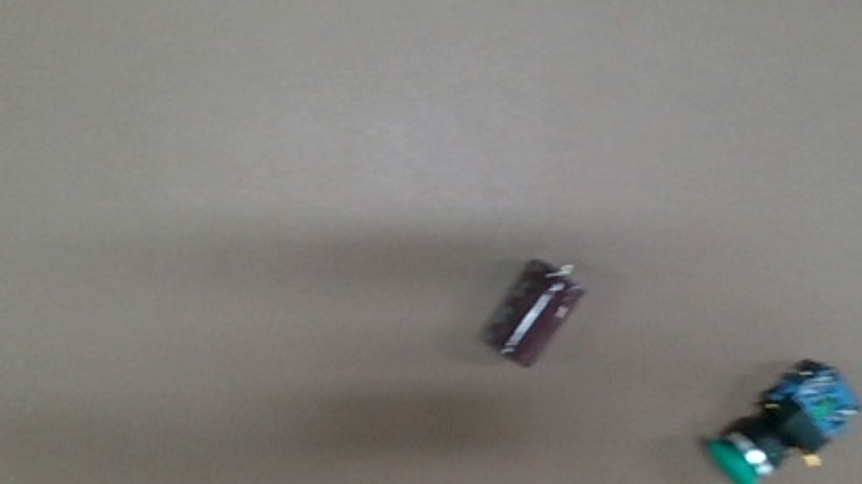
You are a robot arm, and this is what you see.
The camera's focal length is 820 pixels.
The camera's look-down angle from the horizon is 86 degrees.
